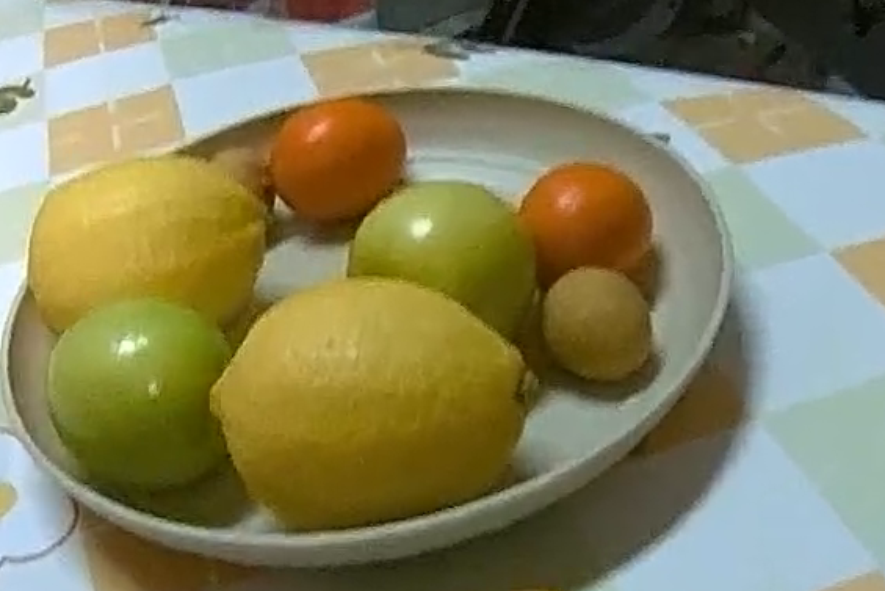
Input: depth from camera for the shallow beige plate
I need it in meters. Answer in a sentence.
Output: The distance from the camera to the shallow beige plate is 0.373 m.
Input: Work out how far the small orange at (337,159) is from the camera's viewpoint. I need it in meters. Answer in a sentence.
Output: The range from the camera to the small orange at (337,159) is 0.345 m.
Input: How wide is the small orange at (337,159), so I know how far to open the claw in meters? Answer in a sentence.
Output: The estimated width of the small orange at (337,159) is 0.042 m.
